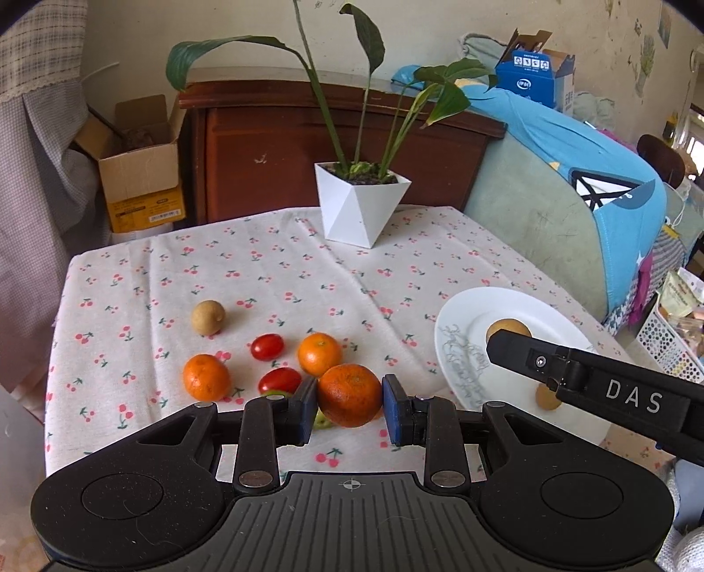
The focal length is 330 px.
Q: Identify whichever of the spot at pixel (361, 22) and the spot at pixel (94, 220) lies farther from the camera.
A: The spot at pixel (94, 220)
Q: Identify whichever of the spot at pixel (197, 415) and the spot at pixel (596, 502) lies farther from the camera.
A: The spot at pixel (197, 415)
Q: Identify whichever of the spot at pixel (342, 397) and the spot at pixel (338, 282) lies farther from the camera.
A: The spot at pixel (338, 282)
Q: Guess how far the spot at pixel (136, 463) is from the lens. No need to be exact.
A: 6 cm
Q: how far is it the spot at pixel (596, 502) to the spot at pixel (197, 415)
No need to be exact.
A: 10 cm
